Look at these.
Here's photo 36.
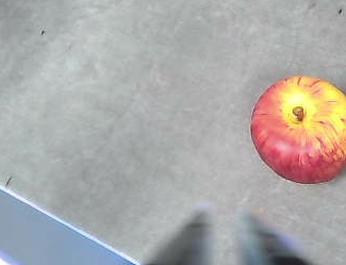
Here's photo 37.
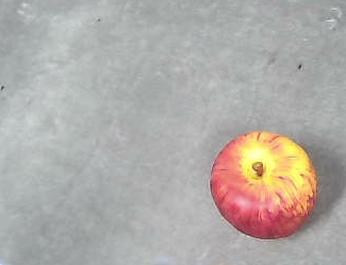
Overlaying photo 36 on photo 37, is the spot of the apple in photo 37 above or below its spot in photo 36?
Below
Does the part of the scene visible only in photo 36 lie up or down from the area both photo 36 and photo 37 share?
Down
